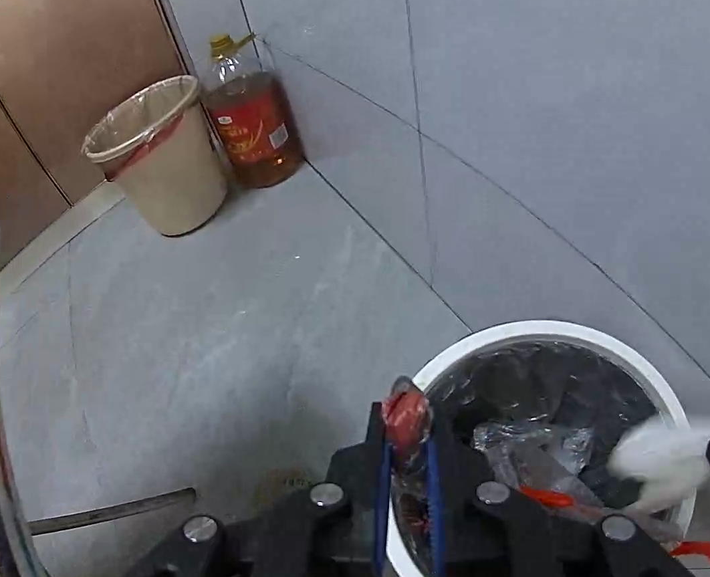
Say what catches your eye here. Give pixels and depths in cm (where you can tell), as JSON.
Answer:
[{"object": "white bin", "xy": [547, 328], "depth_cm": 29.5}, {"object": "tissue", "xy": [660, 462]}, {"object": "beige lined bin", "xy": [160, 158], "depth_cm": 68.9}, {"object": "oil bottle", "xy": [253, 124], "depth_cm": 76.8}]

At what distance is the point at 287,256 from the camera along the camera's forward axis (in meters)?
0.767

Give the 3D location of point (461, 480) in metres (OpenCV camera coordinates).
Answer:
(0.023, 0.042, 0.082)

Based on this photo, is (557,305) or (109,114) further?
(109,114)

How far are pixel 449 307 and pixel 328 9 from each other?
466 mm

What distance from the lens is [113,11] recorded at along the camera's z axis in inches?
26.29

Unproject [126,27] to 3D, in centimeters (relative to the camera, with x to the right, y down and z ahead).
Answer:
(-56.3, -61.2, 71.4)

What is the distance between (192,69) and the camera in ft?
2.619

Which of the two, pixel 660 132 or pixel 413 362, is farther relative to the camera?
pixel 413 362

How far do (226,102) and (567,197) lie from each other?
0.690 meters

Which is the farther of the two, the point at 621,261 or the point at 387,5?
the point at 387,5

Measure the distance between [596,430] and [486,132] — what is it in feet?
0.952

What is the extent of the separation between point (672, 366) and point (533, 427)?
0.507 feet

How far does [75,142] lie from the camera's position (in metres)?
0.828

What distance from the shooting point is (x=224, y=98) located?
28.77 inches

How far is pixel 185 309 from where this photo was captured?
744 millimetres

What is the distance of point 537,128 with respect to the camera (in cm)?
26.1

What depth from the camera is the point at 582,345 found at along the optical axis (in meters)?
0.287
